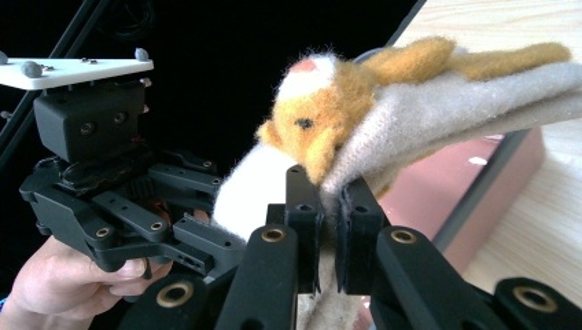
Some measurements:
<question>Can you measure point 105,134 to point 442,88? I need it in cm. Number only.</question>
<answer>16.8</answer>
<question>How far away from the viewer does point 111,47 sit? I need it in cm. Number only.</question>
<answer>72.1</answer>
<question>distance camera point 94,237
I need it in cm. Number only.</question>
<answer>13.1</answer>
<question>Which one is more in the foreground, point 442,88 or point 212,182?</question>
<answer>point 442,88</answer>
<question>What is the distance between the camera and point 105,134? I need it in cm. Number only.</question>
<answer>16.5</answer>
